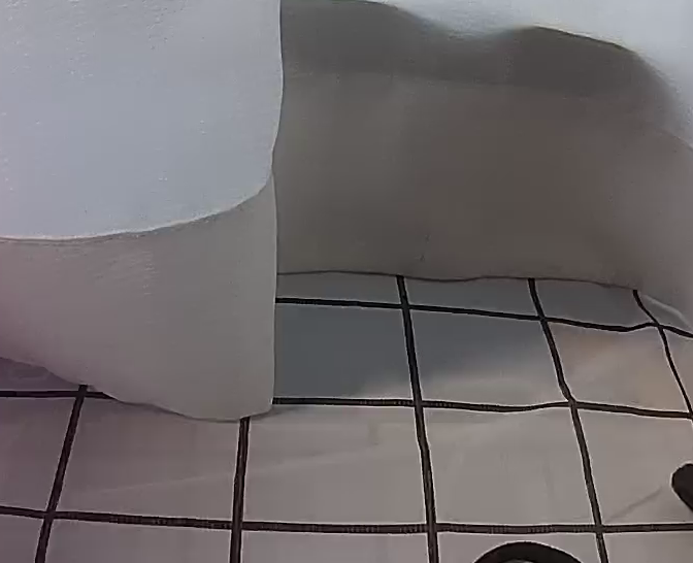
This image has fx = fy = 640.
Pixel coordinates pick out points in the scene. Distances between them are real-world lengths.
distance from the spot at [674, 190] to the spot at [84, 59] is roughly 17.9 centimetres
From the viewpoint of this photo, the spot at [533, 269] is 22.0 centimetres away.
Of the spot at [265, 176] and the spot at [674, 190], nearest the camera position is the spot at [265, 176].
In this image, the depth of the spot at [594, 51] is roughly 17.5 centimetres.
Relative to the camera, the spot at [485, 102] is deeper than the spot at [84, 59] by 9.2 centimetres.
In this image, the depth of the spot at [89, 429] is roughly 15.6 centimetres.
